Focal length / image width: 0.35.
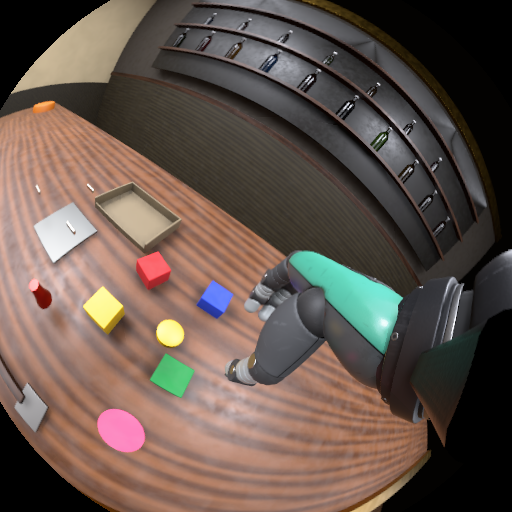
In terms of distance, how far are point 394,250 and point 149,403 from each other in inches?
90.23

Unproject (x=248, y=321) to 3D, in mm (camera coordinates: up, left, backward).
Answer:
(-159, 18, -411)

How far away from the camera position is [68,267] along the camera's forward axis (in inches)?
8.53

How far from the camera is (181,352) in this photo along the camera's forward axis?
0.278m

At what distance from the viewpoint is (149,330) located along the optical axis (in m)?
0.268

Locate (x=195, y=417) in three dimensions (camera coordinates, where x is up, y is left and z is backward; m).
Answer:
(-0.280, 0.105, -0.204)

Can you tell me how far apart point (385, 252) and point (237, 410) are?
2.106 m

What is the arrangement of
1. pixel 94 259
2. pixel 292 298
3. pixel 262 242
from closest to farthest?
1. pixel 292 298
2. pixel 94 259
3. pixel 262 242

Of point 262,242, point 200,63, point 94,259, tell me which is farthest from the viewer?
point 200,63

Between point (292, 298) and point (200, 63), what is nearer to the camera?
point (292, 298)

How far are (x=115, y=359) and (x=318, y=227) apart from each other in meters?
1.860

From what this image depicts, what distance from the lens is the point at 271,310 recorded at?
229mm

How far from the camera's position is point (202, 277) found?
1.376 ft

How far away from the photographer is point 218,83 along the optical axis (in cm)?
104.6

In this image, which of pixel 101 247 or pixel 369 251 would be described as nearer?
pixel 101 247

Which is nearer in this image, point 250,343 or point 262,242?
point 250,343

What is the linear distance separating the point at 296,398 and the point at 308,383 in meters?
0.062

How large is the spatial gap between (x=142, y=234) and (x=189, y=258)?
140 millimetres

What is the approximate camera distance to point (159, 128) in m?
1.518

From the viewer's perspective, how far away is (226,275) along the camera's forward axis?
0.468 m

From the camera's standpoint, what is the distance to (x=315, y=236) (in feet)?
5.981

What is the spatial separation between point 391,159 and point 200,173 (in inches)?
75.56

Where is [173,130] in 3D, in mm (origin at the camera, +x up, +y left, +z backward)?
(1431, 940, -1514)
